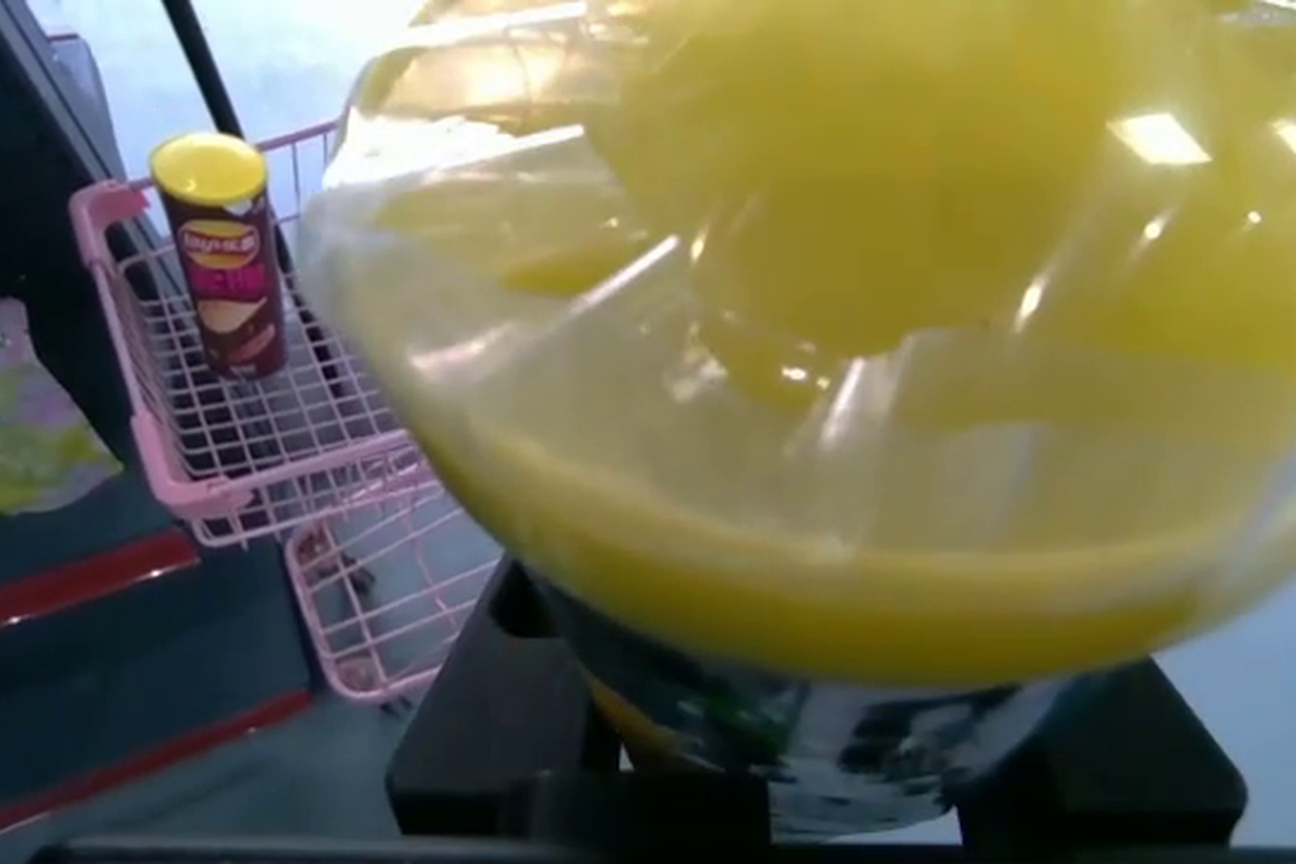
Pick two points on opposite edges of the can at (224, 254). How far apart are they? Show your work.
Actual size ≈ 6.7 cm
Opposite edges: (181, 267), (273, 240)
Size in the image = √((273 − 181)² + (267 − 240)²) = 96 px
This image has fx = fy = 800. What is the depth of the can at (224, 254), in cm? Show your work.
Distance = focal length × actual size ÷ size in the image = 800 × 6.7 ÷ 96 = 55.8 cm
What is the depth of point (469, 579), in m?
1.25
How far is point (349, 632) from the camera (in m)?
1.13
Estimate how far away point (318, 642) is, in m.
1.05
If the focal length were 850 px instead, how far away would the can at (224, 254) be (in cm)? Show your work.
Distance = focal length × actual size ÷ size in the image = 850 × 6.7 ÷ 96 = 59.3 cm
